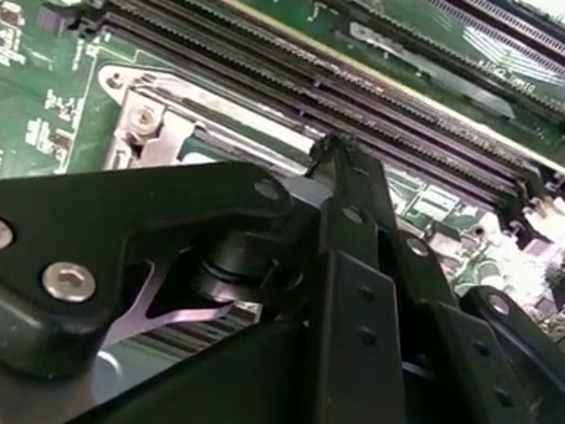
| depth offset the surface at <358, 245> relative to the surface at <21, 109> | -8 centimetres |
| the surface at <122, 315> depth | 10 centimetres |
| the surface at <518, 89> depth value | 16 centimetres |
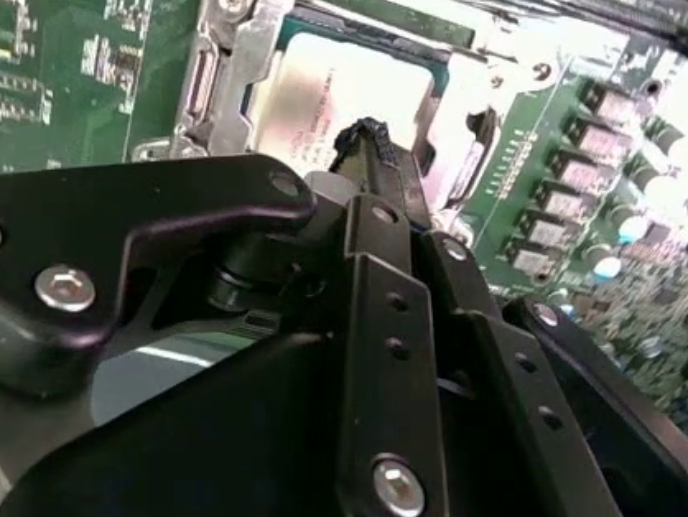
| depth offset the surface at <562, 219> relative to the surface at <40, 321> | 13 centimetres |
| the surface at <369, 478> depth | 7 centimetres |
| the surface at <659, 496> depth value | 10 centimetres |
